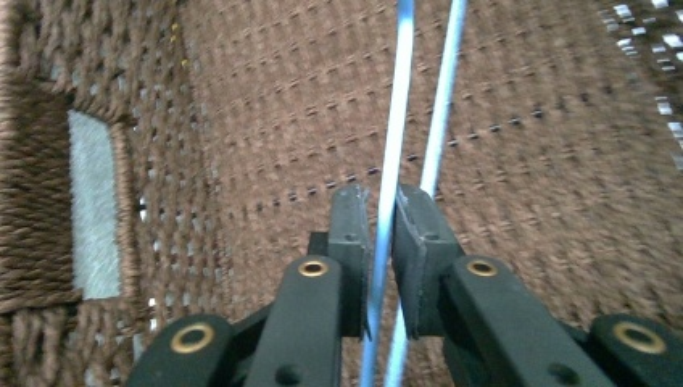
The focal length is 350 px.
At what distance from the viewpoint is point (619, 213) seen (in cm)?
16.9

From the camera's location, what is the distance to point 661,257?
16.2cm

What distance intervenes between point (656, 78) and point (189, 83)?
27.4 cm

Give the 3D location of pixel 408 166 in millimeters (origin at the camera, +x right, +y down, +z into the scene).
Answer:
(38, -15, 200)

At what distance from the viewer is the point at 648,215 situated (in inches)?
6.55

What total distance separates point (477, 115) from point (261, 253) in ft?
0.489

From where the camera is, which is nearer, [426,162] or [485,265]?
[485,265]

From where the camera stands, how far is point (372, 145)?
0.680 ft

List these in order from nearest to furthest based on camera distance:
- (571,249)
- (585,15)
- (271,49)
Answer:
(571,249), (585,15), (271,49)

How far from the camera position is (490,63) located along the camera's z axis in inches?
7.90

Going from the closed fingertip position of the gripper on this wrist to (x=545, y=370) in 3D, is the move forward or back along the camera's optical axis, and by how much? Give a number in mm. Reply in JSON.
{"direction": "back", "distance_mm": 66}

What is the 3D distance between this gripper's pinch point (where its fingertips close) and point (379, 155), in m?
0.097

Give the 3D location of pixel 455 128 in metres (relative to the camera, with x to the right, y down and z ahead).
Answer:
(0.064, -0.037, 0.198)

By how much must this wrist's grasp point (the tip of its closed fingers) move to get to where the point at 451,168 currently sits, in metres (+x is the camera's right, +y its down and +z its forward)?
(0.051, -0.021, 0.081)

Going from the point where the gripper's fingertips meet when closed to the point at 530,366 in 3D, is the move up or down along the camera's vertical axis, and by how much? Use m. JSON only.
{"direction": "down", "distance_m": 0.017}

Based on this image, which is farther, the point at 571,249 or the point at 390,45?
the point at 390,45

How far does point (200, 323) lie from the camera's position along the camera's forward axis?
6.1 cm

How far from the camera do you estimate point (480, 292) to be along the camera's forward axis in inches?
2.51

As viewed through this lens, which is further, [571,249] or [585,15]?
[585,15]

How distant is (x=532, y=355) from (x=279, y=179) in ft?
0.603

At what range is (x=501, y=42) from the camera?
0.661 feet

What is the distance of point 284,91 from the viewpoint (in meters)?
0.231

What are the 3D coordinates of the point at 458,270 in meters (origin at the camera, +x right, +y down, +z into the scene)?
(0.023, 0.015, 0.070)

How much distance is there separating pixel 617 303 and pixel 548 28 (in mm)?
150

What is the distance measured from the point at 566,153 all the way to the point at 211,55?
235mm

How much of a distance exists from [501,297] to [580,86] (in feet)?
0.577

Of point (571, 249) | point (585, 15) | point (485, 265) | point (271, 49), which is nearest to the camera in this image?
point (485, 265)
